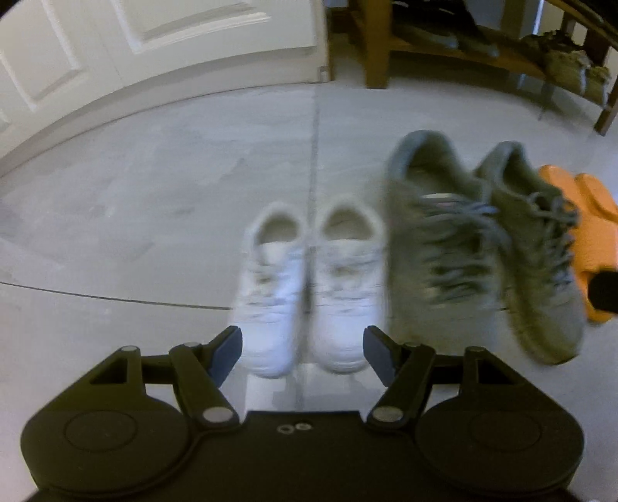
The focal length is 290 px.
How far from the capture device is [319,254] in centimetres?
22.3

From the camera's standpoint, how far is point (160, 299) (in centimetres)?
27.3

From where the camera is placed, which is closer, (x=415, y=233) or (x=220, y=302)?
(x=415, y=233)

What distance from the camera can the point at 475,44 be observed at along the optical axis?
0.994 feet

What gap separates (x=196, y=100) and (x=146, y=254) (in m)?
0.34

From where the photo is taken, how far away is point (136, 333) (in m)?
0.26

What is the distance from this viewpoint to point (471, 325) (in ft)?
0.62

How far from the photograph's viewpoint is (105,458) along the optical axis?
0.124 feet

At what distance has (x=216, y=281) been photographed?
27.6cm

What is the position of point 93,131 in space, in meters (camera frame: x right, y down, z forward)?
(-0.493, -0.302, 0.488)

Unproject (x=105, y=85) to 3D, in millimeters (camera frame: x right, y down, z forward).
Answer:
(-402, -354, 393)

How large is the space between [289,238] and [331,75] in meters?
0.37

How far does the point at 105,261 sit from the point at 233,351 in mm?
291

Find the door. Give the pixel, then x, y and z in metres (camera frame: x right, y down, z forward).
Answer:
(162,50), at (-0.247, -0.365, 0.354)

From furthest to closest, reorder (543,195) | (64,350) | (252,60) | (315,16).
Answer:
(252,60) → (315,16) → (64,350) → (543,195)

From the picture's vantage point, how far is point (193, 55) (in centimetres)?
37.4

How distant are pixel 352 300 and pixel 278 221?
9.0 centimetres

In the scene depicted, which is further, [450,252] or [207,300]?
[207,300]
